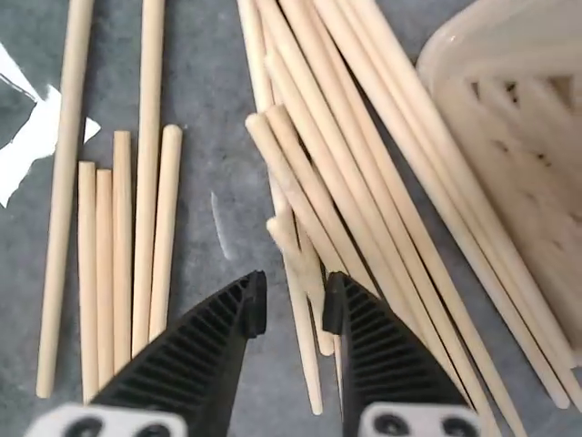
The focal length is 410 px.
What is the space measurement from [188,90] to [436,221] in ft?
0.317

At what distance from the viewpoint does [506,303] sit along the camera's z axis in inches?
6.17

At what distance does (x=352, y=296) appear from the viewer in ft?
0.379

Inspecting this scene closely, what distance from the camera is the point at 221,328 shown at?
0.105 m

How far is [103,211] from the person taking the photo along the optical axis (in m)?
0.139

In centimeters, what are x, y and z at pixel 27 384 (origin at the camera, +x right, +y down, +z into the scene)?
(-10.0, 6.6, 16.0)

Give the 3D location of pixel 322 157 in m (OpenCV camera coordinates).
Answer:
(0.012, -0.018, 0.134)

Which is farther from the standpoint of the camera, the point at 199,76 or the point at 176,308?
the point at 176,308

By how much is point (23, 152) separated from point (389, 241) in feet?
0.410

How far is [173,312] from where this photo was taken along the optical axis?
15.4cm

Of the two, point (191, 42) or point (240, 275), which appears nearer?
point (191, 42)

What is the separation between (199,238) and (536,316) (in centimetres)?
12.8

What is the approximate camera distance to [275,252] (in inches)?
5.84

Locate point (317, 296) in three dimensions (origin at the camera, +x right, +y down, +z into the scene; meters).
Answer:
(0.012, 0.030, 0.149)

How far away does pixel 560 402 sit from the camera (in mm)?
173

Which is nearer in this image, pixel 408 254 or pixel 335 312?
pixel 335 312

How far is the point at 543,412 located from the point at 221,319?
6.05 inches

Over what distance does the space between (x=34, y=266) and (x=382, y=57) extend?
0.138 m

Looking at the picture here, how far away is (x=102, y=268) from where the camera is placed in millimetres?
143

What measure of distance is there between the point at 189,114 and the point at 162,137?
0.012 m

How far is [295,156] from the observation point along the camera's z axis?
13.4 cm
